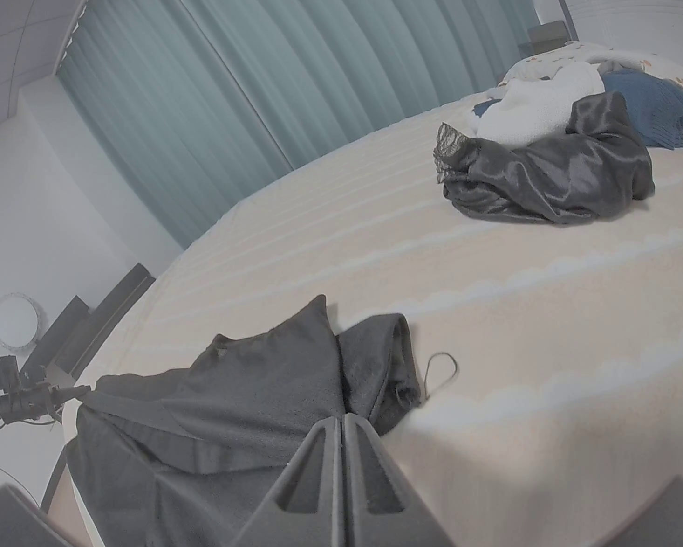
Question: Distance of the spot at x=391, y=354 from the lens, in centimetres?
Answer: 12.2 cm

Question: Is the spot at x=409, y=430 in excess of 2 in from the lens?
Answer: Yes

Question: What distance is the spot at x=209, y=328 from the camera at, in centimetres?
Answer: 30.1 cm

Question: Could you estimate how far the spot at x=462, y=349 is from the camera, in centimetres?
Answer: 12.5 cm

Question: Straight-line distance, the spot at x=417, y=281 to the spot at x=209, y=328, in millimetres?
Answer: 277 mm

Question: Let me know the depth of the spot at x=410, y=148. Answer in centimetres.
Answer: 51.5 cm

